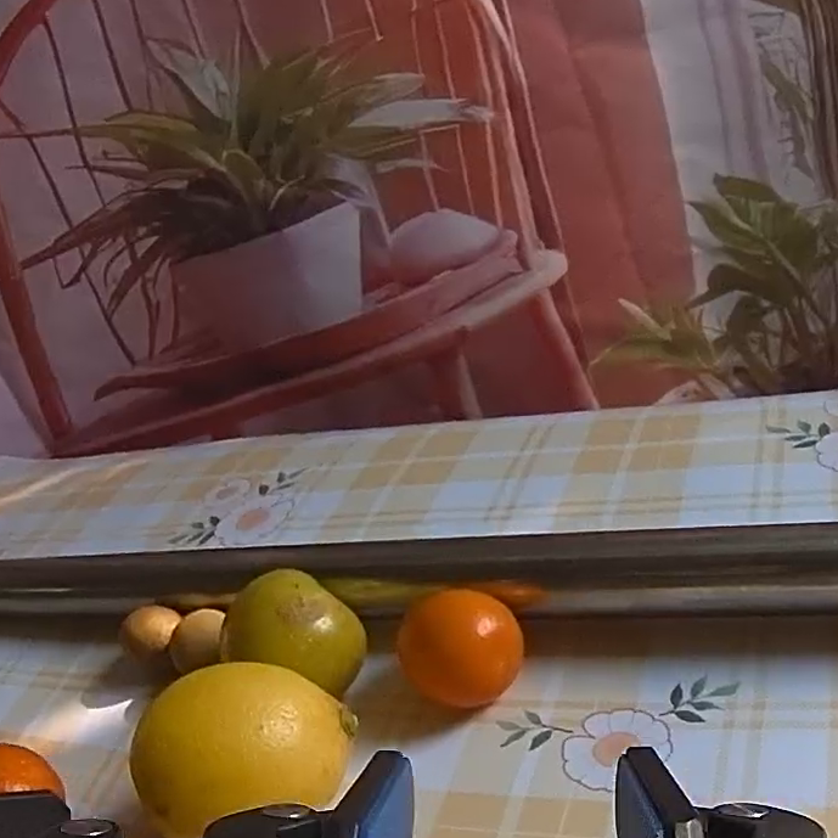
Q: Suppose a toy car drives from the green-yellow fruit seen at x=238, y=735 straight to the photo's right side. Does it have to cross the middle of the photo?
A: Yes
Q: If the image were mirrored left-to-right, which side would the green-yellow fruit seen at x=238, y=735 be on relative to the small orange seen at x=462, y=647, left or right?
A: Right
